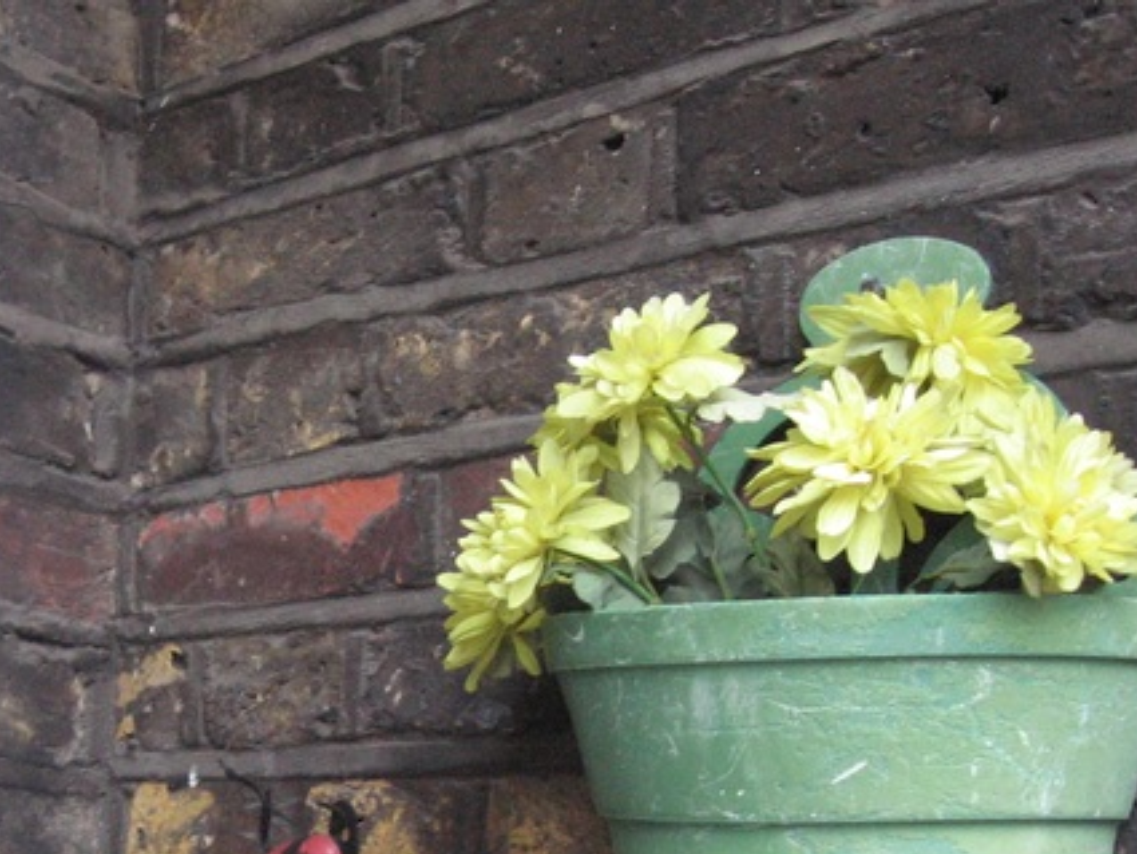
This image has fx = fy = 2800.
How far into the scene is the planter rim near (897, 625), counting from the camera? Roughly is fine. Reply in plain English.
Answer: The camera sees the planter rim near (897, 625) at a depth of 113 centimetres.
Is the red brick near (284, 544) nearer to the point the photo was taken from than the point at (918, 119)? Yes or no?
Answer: No
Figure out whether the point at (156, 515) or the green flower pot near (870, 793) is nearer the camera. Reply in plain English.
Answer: Checking the green flower pot near (870, 793) against the point at (156, 515), the one with less depth is the green flower pot near (870, 793).
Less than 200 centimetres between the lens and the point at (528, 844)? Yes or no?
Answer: Yes
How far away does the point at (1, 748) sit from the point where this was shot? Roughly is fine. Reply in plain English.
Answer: Measured from the camera, the point at (1, 748) is 149 centimetres away.
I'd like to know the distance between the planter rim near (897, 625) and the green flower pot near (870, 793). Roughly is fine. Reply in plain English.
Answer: Measured in 3D, the distance from the planter rim near (897, 625) to the green flower pot near (870, 793) is 7 centimetres.
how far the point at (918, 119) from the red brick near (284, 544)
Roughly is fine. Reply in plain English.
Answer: The distance from the point at (918, 119) to the red brick near (284, 544) is 40 centimetres.
